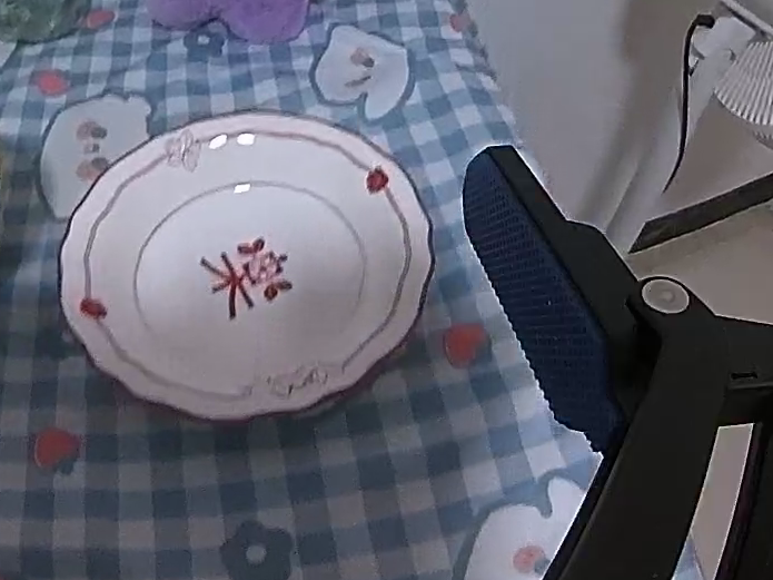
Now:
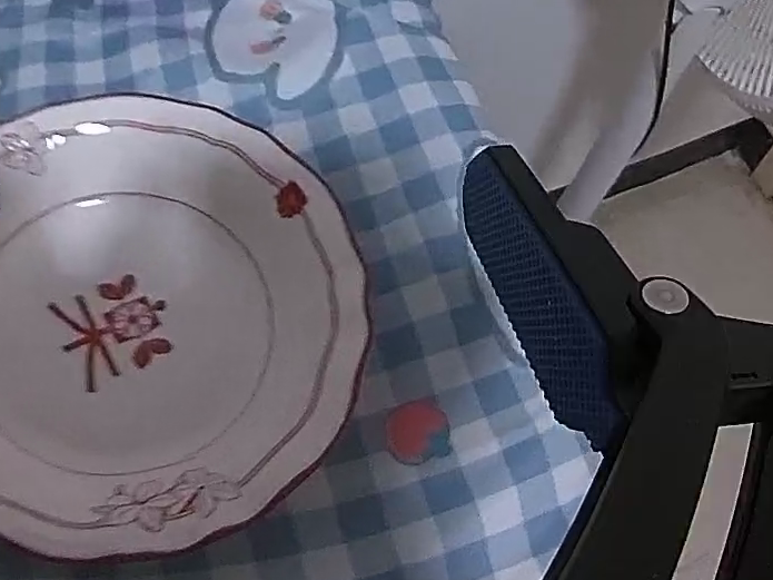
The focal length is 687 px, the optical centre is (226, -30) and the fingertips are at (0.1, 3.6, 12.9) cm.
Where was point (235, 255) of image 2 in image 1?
[337, 223]
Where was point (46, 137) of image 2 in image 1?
[197, 142]
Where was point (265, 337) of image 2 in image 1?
[358, 277]
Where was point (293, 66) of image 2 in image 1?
[376, 95]
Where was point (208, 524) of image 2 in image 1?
[322, 389]
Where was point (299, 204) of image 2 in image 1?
[383, 182]
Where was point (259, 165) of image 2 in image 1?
[355, 157]
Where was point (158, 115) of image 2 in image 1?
[281, 125]
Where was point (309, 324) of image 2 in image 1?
[389, 264]
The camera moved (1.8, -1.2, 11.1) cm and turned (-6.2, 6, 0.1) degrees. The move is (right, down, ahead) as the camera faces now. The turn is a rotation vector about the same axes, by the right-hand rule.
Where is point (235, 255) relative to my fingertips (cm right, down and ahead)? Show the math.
Same point in image 1: (337, 223)
Lens distortion: noticeable, but triangulation still works here
Without the rotation = (337, 223) rotated by (6.2, -6, -0.1) degrees = (262, 139)
Disparity in y = 139 − 255 = -116 px
Pixels from centre = 139 − (-30) = 169 px
Depth = (focal length × move down − pixels from centre × move ahead) / disparity = (687 × (-1.2) − 169 × 11.1) / (-116) = (-824.4 − 1875.9) / (-116) = -2700.3 / (-116) = 23.3 cm
Right of the camera ≈ 0.3 cm
Down from the camera ≈ 10.3 cm
From the fingertips = (right, down, depth) − fingertips = (0.3, 10.3, 23.3) − (0.1, 3.6, 12.9) = (0.2, 6.7, 10.4) cm
Between the fingers? no
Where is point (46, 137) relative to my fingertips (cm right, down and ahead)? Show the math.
Same point in image 1: (197, 142)
Lens distortion: too large to triangulate
Estimated depth ≈ 26.3 cm
Right of the camera ≈ -7.2 cm
Down from the camera ≈ 6.7 cm
From the fingertips = (right, down, depth) − fingertips = (-7.2, 6.7, 26.3) − (0.1, 3.6, 12.9) = (-7.3, 3.1, 13.4) cm
Between the fingers? no
